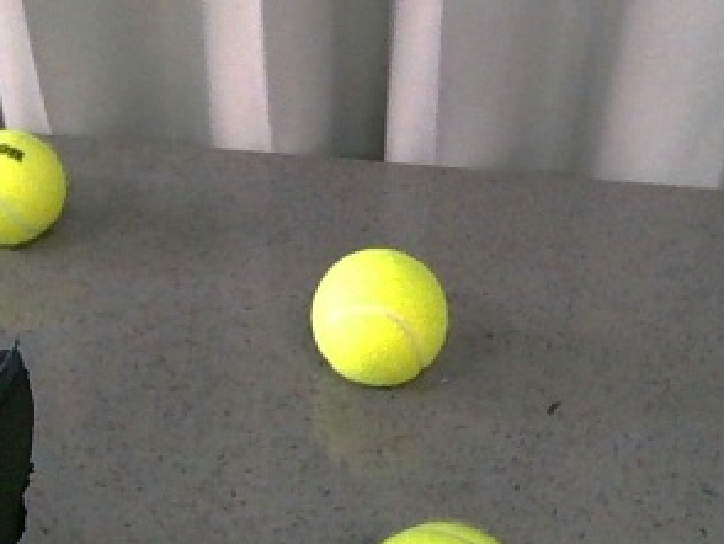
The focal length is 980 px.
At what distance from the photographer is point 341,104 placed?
2.274 feet

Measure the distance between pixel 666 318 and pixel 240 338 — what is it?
9.23 inches

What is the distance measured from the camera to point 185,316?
538 millimetres

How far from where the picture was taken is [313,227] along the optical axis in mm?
610

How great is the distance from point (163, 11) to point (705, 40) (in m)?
0.364

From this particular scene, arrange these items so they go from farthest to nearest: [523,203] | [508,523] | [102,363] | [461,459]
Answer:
[523,203] > [102,363] > [461,459] > [508,523]

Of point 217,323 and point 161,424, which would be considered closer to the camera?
point 161,424

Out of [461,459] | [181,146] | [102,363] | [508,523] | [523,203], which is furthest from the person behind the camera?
[181,146]

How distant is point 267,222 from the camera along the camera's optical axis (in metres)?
0.614

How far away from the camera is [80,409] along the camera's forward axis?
481mm

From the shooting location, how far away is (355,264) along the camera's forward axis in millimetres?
479

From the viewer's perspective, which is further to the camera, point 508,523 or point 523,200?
point 523,200

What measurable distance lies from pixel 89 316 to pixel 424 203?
0.738ft

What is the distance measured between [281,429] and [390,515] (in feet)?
0.228

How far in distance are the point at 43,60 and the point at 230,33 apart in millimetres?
132

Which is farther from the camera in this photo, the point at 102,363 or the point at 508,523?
the point at 102,363

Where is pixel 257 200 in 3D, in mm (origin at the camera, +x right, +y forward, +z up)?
(-68, 634, 47)

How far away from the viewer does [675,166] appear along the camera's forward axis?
678 millimetres

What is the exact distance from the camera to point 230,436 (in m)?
0.470

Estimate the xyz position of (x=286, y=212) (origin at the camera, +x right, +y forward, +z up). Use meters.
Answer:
(-0.048, 0.625, 0.038)

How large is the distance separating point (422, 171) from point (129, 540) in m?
0.337

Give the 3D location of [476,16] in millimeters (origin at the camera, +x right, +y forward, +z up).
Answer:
(74, 627, 167)

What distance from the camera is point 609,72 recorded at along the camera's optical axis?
0.662m
